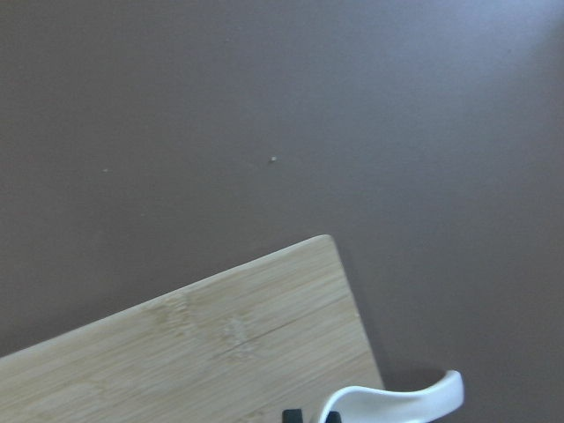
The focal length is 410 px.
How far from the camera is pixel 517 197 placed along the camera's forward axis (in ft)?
0.961

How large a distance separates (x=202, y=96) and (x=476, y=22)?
0.715 feet

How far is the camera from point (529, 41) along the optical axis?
319 mm

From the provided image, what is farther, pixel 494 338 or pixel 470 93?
pixel 470 93

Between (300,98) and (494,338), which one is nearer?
(300,98)

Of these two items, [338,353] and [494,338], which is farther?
[494,338]

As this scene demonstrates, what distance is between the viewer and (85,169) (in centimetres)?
19.7

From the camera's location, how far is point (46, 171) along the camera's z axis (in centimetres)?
19.1

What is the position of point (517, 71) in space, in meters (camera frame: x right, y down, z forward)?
(0.179, -0.108, 0.311)

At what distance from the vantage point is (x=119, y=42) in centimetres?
21.0

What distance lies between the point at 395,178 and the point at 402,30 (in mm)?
104

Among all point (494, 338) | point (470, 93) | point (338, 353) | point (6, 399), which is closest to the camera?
point (6, 399)

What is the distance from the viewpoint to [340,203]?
24.2 cm

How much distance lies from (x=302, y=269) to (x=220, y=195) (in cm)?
5.8

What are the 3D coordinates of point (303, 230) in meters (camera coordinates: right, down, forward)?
(0.012, 0.009, 0.231)

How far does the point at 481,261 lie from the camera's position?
0.272 metres

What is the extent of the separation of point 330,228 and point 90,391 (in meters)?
0.143

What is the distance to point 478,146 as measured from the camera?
28.7 centimetres

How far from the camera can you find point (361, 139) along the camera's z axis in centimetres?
25.3

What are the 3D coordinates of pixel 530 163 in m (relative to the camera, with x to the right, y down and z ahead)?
(0.184, -0.038, 0.304)

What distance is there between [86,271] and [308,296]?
108 millimetres

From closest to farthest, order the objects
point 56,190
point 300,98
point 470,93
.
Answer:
point 56,190 → point 300,98 → point 470,93

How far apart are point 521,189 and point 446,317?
115 millimetres
